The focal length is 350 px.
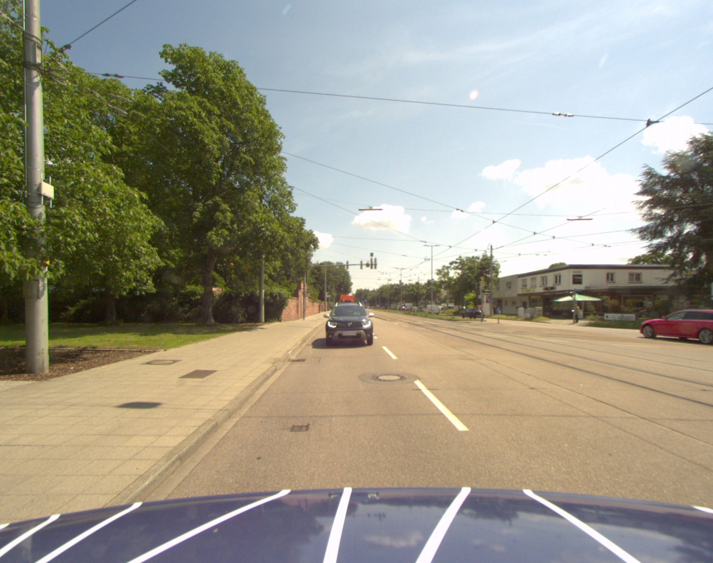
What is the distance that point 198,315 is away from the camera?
961 inches

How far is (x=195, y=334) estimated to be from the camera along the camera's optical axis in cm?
1654

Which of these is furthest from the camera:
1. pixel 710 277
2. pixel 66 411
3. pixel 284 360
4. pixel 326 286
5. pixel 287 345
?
pixel 326 286

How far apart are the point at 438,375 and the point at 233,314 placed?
1872 centimetres

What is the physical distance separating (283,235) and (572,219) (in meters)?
19.4

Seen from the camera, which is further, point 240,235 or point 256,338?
point 240,235

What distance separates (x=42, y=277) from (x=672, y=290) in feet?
159

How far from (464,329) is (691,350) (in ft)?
39.0

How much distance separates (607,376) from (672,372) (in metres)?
2.08

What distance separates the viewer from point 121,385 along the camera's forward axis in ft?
21.5

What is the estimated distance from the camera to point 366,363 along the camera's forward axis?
989cm

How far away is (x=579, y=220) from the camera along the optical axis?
2453 centimetres

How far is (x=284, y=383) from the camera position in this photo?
7465mm

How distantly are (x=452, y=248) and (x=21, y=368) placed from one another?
20.8 meters

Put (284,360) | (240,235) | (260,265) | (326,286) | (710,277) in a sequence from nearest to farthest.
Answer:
1. (284,360)
2. (240,235)
3. (260,265)
4. (710,277)
5. (326,286)

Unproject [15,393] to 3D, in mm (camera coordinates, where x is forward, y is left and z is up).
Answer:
(6003, 6177, -2023)

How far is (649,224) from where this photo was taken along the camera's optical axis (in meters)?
35.5

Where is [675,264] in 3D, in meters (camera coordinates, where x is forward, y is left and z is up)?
(39.23, -34.57, 1.67)

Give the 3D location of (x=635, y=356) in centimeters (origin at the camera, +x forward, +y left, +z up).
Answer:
(1170, -927, -253)

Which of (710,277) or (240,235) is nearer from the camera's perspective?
(240,235)

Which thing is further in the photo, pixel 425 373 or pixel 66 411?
pixel 425 373

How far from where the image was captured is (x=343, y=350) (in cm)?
1273

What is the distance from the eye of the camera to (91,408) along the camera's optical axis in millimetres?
5166
